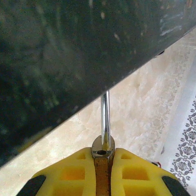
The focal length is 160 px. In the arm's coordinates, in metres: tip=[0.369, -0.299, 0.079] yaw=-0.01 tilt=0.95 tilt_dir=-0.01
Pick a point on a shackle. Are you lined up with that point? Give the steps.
Shackle: pixel (105, 116)
Going straight down, the gripper lands at: (39, 122)
Error right in the image: about 0.010 m
Error up in the image: about 0.021 m
Image right, in the arm's axes = (cos(yaw), sin(yaw)) = (cos(-0.01), sin(-0.01)) = (1.000, -0.010)
Image up, in the arm's axes = (-sin(yaw), cos(yaw)) = (0.010, 1.000)
Move = error right * image right + error up * image up = 0.010 * (1.000, -0.010) + 0.021 * (0.010, 1.000) = (0.010, 0.021) m
Target = tip + move = (0.369, -0.299) + (0.010, 0.021) = (0.379, -0.278) m
Distance to move = sqrt(0.010^2 + 0.021^2) = 0.023 m
Lined up (within 0.02 m)? 0.023 >= 0.02, so no
